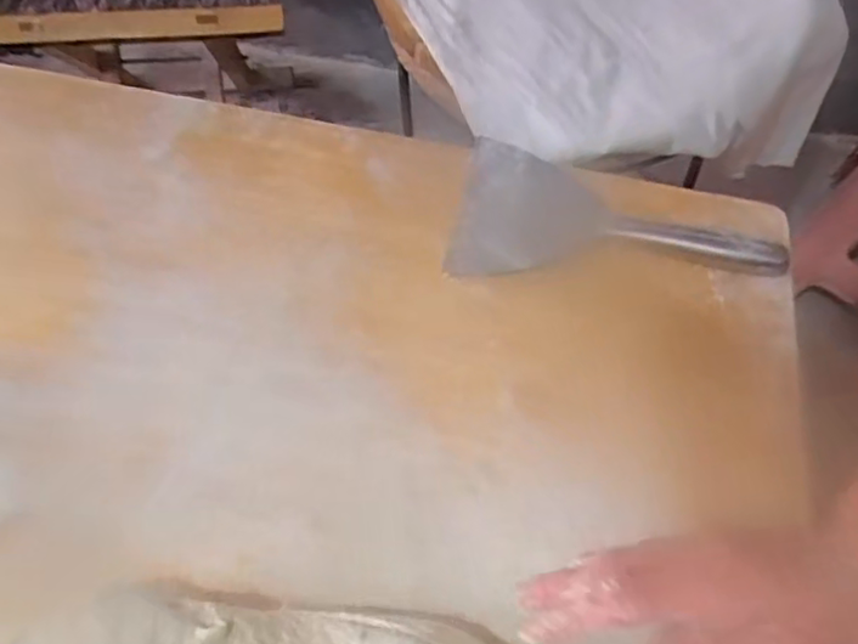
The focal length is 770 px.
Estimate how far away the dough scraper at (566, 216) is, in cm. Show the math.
Endpoints: (465, 188), (787, 270)
Actual span: about 23.1 cm
Apparent span = sqrt((787 - 465)^2 + (270 - 188)^2) = 332 px
Distance = focal length * actual span / apparent span = 770 * 23.1 / 332 = 53.6 cm
